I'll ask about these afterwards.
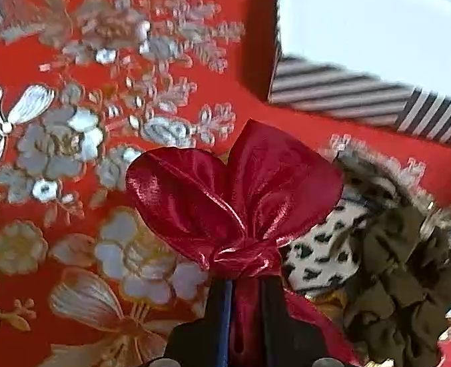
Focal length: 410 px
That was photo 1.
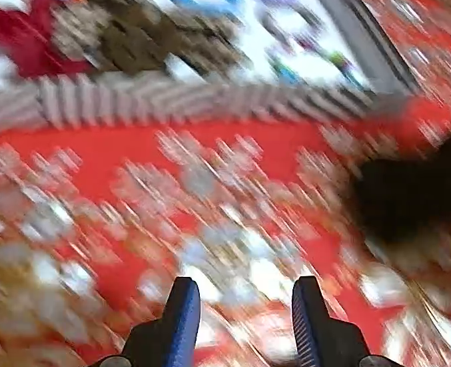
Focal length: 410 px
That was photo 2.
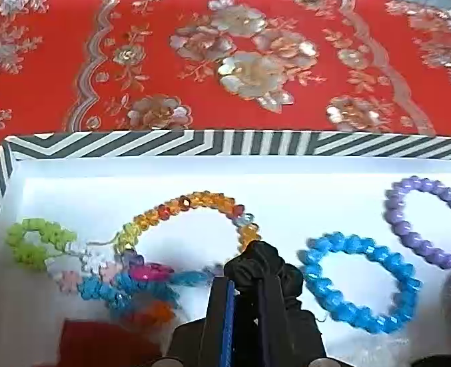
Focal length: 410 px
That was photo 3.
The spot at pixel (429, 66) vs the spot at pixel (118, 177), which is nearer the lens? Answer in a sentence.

The spot at pixel (429, 66) and the spot at pixel (118, 177) differ in depth, and the closer of them is the spot at pixel (118, 177).

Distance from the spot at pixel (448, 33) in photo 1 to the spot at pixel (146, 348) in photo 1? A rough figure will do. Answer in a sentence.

From the spot at pixel (146, 348) in photo 1 to the spot at pixel (448, 33) in photo 1 it is 353 millimeters.

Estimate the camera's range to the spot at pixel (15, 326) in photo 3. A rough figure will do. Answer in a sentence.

The spot at pixel (15, 326) in photo 3 lies at roughly 178 millimeters from the camera.

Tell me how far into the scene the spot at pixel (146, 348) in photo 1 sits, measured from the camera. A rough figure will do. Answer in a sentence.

The z-distance from the camera to the spot at pixel (146, 348) in photo 1 is 153 millimeters.

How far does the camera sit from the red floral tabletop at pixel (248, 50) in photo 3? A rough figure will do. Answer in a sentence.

The camera's distance to the red floral tabletop at pixel (248, 50) in photo 3 comes out to 347 millimeters.

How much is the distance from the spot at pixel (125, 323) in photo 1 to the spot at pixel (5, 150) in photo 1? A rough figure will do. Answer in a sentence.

A string stretched from the spot at pixel (125, 323) in photo 1 to the spot at pixel (5, 150) in photo 1 would measure 116 millimeters.

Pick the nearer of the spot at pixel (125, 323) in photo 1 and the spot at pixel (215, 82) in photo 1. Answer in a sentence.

Weighing the spot at pixel (125, 323) in photo 1 against the spot at pixel (215, 82) in photo 1 for camera distance, the nearer is the spot at pixel (125, 323) in photo 1.

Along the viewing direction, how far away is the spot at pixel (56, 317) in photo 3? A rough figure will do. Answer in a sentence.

The depth at the spot at pixel (56, 317) in photo 3 is 184 millimeters.

